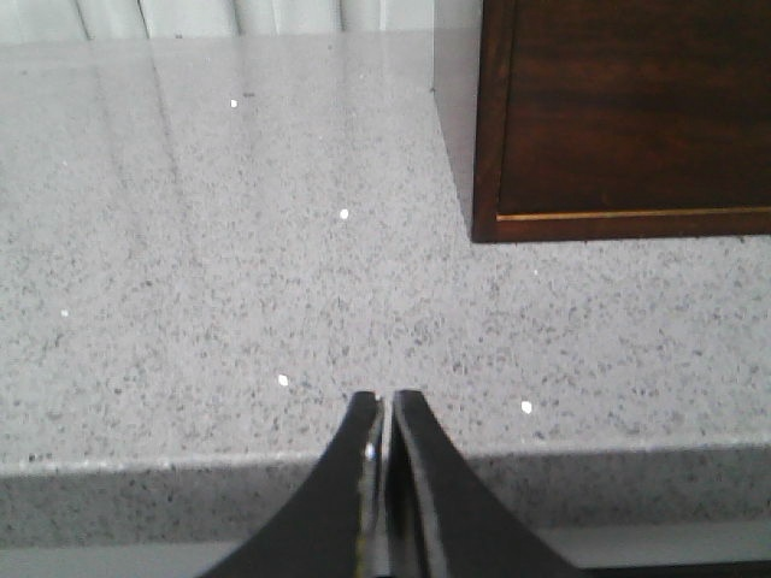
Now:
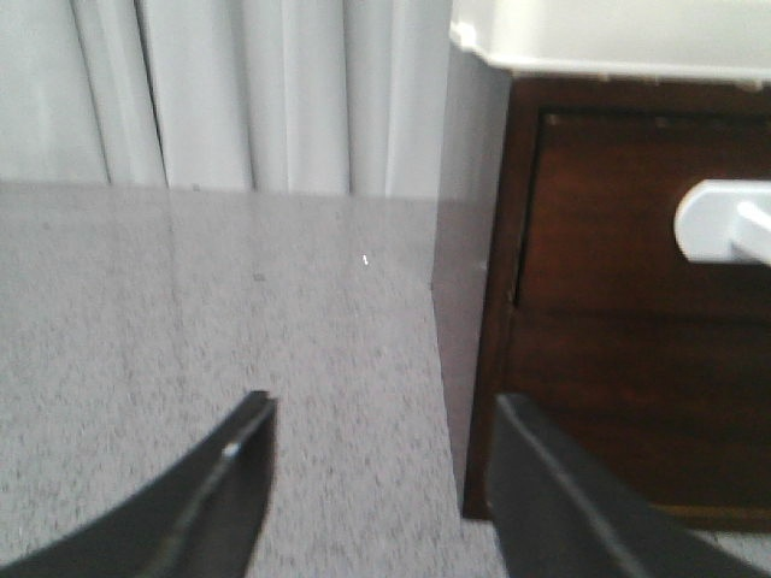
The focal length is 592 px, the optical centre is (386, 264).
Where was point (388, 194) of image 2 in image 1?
[383, 28]
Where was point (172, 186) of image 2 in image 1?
[154, 36]
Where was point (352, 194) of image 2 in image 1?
[344, 31]
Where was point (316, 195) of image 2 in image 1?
[306, 33]
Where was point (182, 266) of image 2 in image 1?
[168, 92]
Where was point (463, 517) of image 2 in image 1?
[473, 242]
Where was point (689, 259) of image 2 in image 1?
out of view
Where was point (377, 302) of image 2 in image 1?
[376, 105]
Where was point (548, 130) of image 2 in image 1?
out of view
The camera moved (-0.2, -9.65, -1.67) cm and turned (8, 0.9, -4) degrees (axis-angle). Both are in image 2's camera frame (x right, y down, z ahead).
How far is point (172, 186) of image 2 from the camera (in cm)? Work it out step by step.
In image 1: (154, 36)
Lens distortion: small
Corrected for the turn = (154, 36) rotated by (-8, -0.9, 4) degrees = (167, 110)
Shift in y = 110 - 186 = -76 px
Pixels from centre = 110 - 264 = -154 px
Depth = (focal length · move down - pixels from centre · move ahead) / shift = (592 · (-9.65) - (-154) · (-1.67)) / (-76) = (-5712.8 - 257.18) / (-76) = -5969.98 / (-76) = 78.6 cm
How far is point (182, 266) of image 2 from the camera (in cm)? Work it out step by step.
In image 1: (168, 92)
Lens distortion: small
Corrected for the turn = (168, 92) rotated by (-8, -0.9, 4) degrees = (174, 163)
Shift in y = 163 - 266 = -103 px
Pixels from centre = 163 - 264 = -101 px
Depth = (focal length · move down - pixels from centre · move ahead) / shift = (592 · (-9.65) - (-101) · (-1.67)) / (-103) = (-5712.8 - 168.67) / (-103) = -5881.47 / (-103) = 57.1 cm
